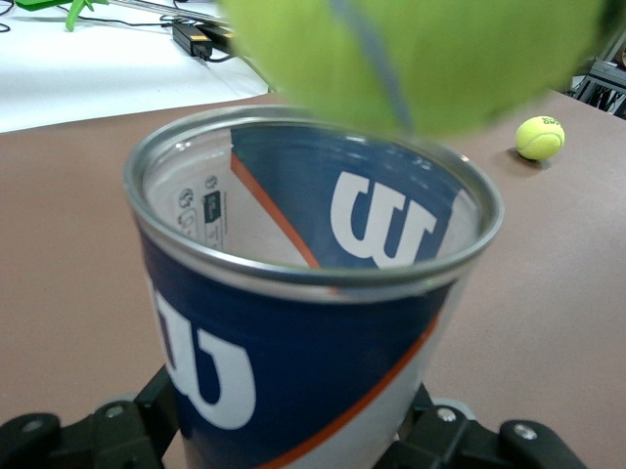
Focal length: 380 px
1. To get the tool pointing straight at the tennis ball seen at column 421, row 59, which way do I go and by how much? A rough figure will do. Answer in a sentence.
To face the tennis ball seen at column 421, row 59 head-on, the hand should translate 4 centimetres right and 12 centimetres up.
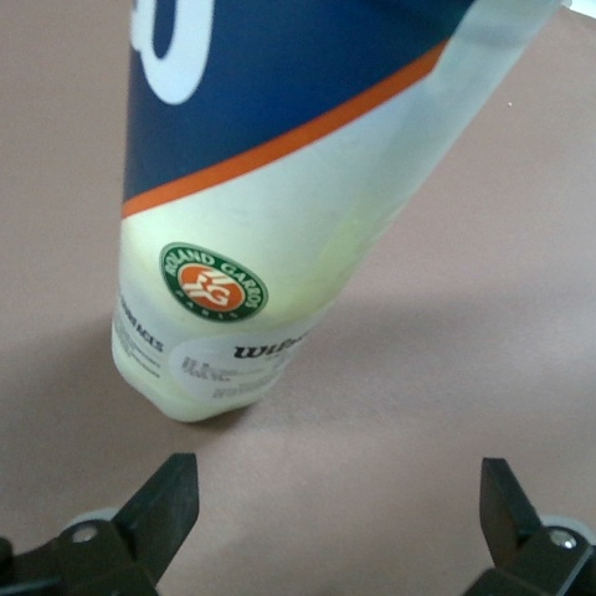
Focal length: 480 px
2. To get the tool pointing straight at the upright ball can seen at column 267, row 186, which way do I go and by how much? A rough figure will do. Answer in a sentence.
To face the upright ball can seen at column 267, row 186 head-on, the hand should translate 1 centimetre left and 9 centimetres up.
